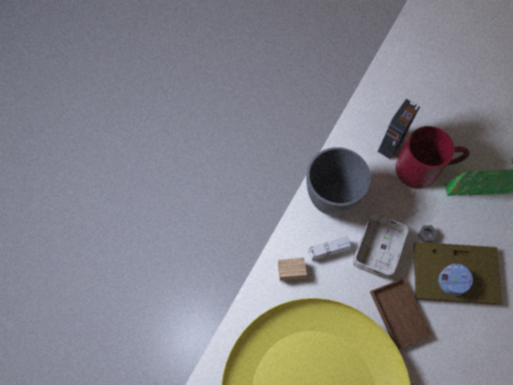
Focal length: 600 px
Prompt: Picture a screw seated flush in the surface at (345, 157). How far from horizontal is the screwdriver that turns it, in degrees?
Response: 5°

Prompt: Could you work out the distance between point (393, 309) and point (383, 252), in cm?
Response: 9.4 cm

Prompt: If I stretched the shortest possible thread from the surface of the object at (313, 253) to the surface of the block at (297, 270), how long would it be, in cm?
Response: 1.3 cm

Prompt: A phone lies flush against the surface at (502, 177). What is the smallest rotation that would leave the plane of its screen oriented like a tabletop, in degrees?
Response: 90°

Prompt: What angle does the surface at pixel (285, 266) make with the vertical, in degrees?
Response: 90°

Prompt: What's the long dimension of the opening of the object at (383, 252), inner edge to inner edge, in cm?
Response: 8.7 cm

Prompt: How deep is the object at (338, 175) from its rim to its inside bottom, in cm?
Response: 8.8 cm

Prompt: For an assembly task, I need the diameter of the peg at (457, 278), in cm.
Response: 4.6 cm

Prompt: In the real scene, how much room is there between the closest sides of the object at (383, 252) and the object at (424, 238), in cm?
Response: 2.1 cm

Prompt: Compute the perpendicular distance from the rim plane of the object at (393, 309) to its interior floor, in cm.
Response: 0.8 cm

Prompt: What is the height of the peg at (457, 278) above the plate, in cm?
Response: 2.0 cm

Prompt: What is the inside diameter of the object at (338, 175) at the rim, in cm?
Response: 9.1 cm

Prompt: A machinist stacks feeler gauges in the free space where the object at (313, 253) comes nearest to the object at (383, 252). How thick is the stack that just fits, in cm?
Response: 1.1 cm

